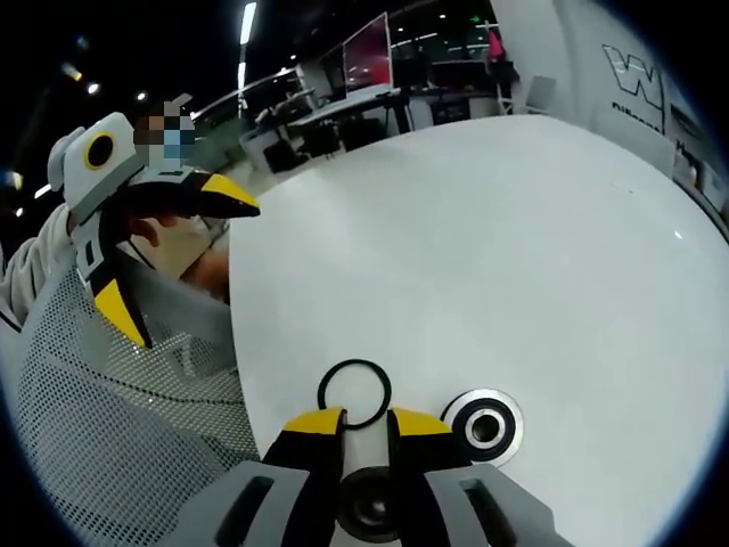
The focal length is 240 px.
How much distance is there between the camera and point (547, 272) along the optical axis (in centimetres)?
15.2

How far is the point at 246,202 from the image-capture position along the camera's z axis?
0.462 ft

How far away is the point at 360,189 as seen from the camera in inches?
12.40

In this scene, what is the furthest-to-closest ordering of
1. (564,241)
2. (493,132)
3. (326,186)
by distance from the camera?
1. (493,132)
2. (326,186)
3. (564,241)

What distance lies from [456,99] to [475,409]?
226.3 cm

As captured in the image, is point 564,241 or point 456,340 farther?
point 564,241

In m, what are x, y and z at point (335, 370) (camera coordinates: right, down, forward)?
(-0.021, 0.052, 0.146)

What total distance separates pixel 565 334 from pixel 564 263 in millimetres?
71

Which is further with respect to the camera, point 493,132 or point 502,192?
point 493,132

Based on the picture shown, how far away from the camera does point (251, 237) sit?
0.306 m

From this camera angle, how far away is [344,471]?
10.3cm

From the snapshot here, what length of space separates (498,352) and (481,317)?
28 millimetres

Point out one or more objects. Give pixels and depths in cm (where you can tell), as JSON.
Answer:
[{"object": "rubber ring", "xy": [354, 362]}, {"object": "metal wheel", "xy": [484, 425], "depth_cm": 8.8}]

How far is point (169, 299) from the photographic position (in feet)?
0.551

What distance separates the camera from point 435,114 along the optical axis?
1.560 meters

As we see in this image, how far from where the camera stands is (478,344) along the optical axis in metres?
0.134

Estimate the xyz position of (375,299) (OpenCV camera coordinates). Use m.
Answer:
(0.006, 0.008, 0.179)

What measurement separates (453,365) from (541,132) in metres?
0.686
